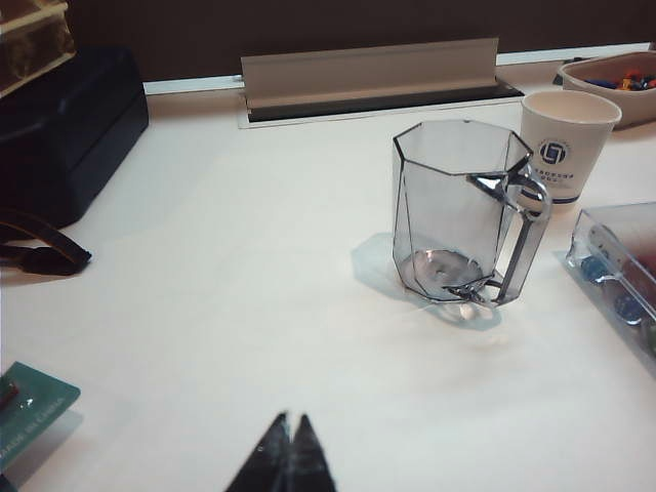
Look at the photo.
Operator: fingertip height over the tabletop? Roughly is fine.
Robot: 13 cm
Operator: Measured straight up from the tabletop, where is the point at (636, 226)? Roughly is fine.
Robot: 4 cm
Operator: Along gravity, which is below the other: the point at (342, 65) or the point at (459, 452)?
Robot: the point at (459, 452)
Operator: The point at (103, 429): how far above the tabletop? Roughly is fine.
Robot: 0 cm
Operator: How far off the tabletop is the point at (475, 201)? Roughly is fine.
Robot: 9 cm
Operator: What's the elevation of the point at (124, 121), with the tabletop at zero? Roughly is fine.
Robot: 4 cm
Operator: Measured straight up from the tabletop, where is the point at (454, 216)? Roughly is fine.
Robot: 7 cm
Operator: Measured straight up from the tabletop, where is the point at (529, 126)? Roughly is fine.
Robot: 7 cm
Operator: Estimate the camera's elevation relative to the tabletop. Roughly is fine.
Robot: 22 cm
